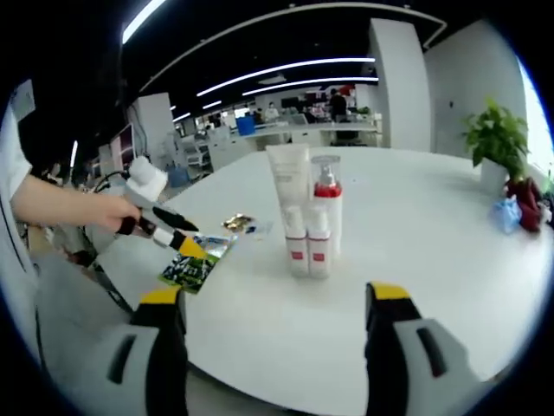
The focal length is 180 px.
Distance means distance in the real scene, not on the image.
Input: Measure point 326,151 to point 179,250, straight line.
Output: 0.94 metres
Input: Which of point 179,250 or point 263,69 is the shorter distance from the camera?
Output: Point 179,250
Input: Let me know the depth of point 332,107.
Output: 3.47 metres
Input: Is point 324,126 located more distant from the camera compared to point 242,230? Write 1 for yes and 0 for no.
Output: 1
